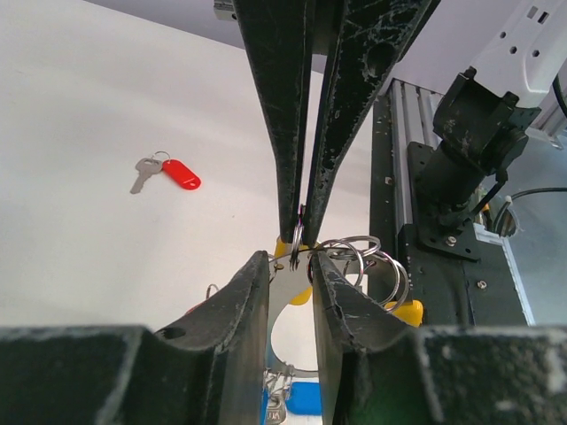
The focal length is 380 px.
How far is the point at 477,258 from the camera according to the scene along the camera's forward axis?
1.298 feet

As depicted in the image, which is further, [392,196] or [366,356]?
[392,196]

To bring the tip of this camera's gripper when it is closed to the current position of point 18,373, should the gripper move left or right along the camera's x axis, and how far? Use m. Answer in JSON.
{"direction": "left", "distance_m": 0.025}

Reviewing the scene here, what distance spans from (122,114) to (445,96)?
36.0cm

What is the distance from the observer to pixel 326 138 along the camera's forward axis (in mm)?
121

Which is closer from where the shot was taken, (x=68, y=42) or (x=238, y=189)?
(x=238, y=189)

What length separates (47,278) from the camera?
11.46 inches

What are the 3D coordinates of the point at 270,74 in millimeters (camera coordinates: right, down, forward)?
(-4, -39, 109)

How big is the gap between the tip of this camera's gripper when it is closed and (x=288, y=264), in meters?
0.002

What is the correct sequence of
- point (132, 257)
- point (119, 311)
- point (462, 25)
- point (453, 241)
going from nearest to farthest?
1. point (119, 311)
2. point (132, 257)
3. point (453, 241)
4. point (462, 25)

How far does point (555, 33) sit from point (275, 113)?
31.6 centimetres

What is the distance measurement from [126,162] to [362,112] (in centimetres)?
34.0

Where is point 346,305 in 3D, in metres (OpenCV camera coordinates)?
(0.015, 0.022, 0.091)

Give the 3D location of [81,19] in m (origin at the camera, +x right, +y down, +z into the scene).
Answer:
(-0.311, -0.298, 0.597)

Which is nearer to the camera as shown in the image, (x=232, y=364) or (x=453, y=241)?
(x=232, y=364)

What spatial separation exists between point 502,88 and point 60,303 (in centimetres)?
40.5

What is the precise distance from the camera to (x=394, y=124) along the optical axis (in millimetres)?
589

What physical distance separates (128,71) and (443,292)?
480 mm

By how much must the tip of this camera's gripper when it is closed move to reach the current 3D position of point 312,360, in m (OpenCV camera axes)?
(0.019, 0.095, 0.140)

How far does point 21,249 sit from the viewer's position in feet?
0.998

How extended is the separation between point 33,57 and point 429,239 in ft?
1.754

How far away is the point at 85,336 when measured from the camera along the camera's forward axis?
3.4cm

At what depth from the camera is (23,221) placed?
0.322 m

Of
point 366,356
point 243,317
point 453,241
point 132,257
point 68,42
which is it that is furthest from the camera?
point 68,42

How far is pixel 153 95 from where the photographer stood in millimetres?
495

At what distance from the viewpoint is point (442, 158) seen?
1.361 ft

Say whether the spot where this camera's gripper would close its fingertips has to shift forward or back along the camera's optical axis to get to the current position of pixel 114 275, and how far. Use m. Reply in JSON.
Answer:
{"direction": "forward", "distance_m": 0.155}
